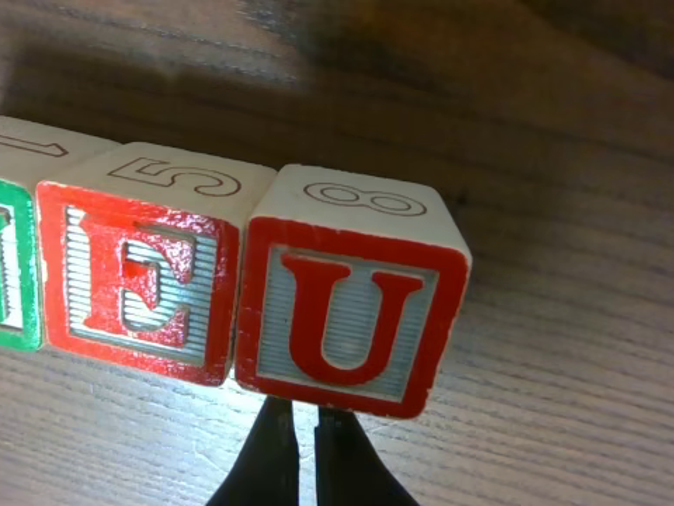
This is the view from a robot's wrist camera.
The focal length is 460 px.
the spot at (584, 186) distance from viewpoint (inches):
3.4
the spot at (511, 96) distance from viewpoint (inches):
3.2
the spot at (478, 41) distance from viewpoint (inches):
3.0
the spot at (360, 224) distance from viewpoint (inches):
2.4
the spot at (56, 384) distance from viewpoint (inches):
4.4
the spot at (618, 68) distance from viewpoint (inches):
3.1
